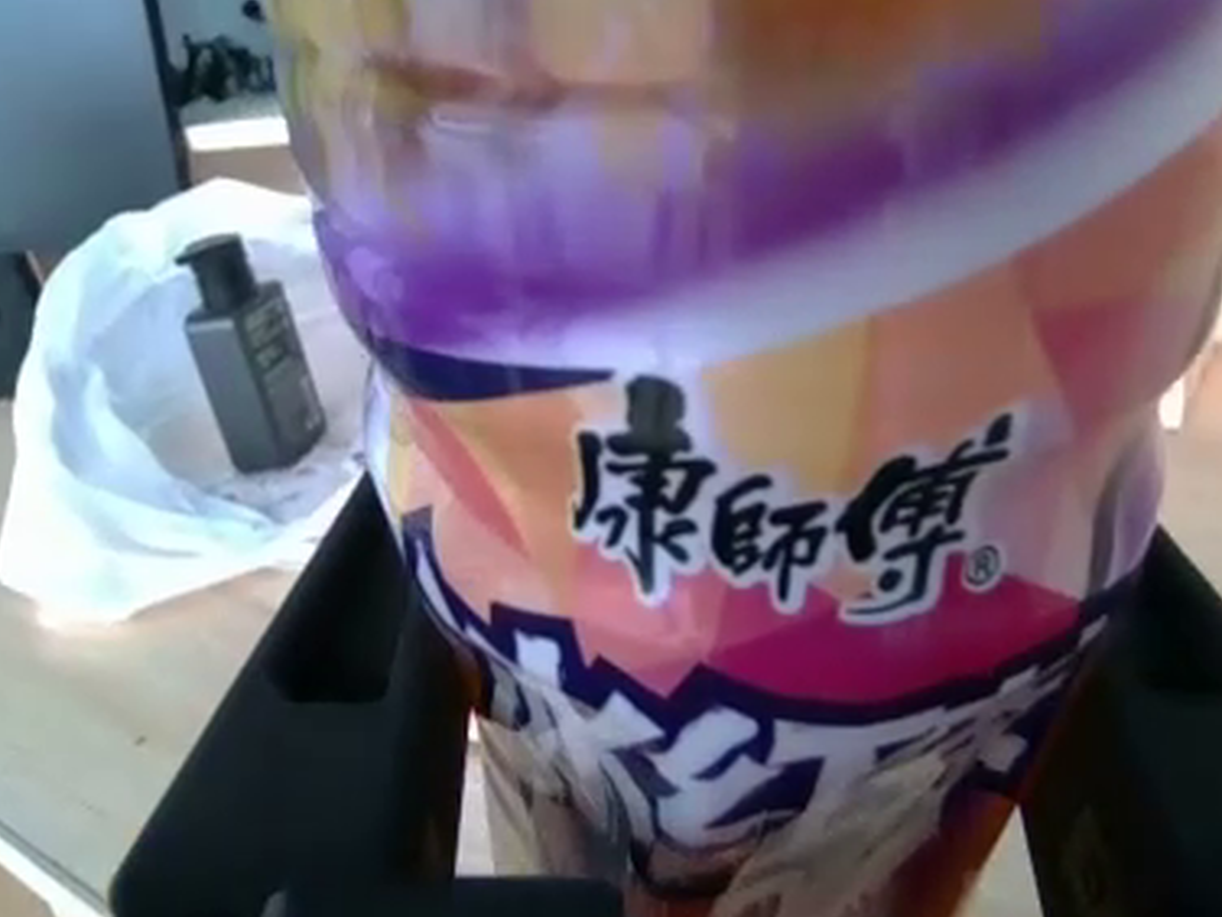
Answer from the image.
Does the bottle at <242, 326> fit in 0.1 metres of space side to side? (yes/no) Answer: Yes.
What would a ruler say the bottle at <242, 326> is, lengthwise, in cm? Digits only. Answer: 13.7
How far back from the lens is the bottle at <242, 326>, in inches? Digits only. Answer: 23.9
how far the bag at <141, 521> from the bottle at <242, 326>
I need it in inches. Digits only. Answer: 4.8
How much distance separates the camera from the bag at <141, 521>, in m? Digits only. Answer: 0.555
